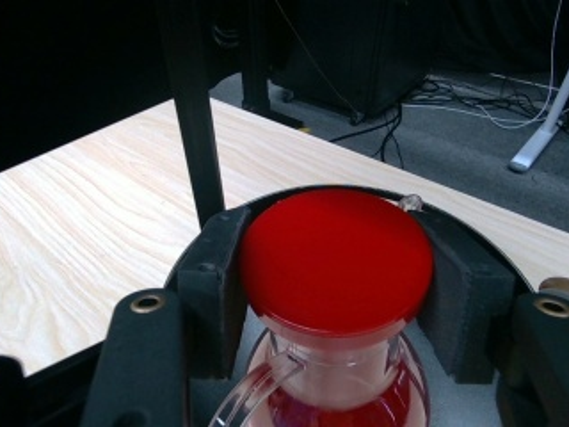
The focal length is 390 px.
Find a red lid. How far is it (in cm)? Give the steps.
Position in the image: (336, 255)
Edge pixels: (240, 267), (431, 267)
Size in pixels = 431 - 240 = 191 px
True size ≈ 3.9 cm
Depth = focal length * true size / size in pixels = 390 * 3.9 / 191 = 8.0 cm
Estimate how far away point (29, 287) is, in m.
0.314
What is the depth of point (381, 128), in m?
1.786
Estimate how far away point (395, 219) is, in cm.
8.9
